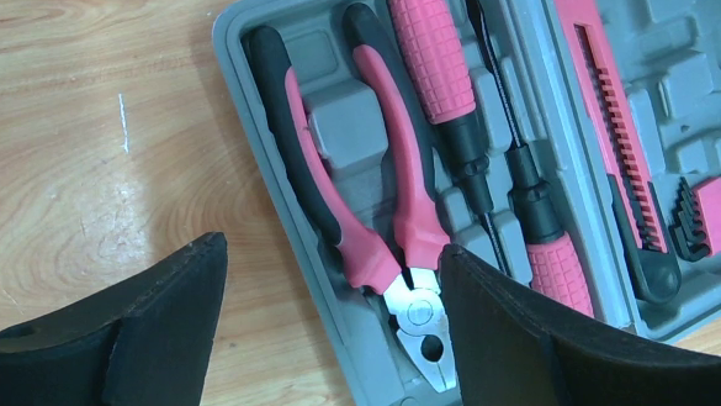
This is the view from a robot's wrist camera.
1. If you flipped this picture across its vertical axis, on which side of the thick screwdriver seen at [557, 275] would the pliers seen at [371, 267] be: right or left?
right
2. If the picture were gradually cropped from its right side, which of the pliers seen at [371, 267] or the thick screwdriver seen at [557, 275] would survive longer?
the pliers
